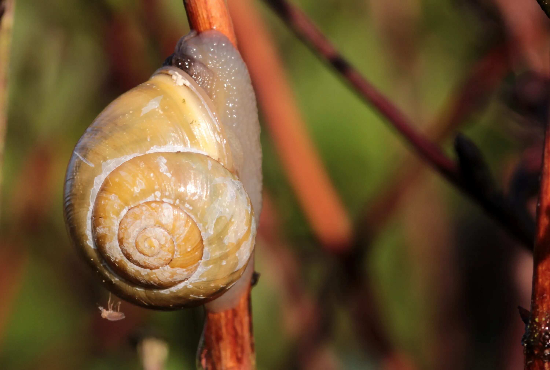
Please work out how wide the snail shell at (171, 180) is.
1.6 centimeters

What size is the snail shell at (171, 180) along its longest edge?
2.4 centimeters

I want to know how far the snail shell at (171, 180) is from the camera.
7.1 centimeters

